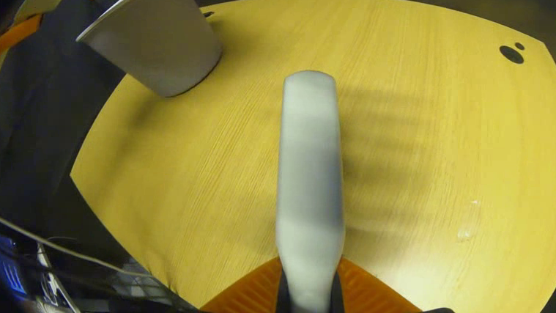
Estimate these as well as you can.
<question>The tabletop at 423,111 or the broom at 310,184: which one is farther away from the camera? Answer in a sentence.</question>
<answer>The tabletop is deeper.</answer>
<question>From where the camera sits, does the point at 239,193 lie nearer than the point at 239,6?</question>
<answer>yes</answer>
<question>the depth at the point at 391,222? A rough figure will do. Tell me briefly.</question>
<answer>Estimated at 23 centimetres.</answer>
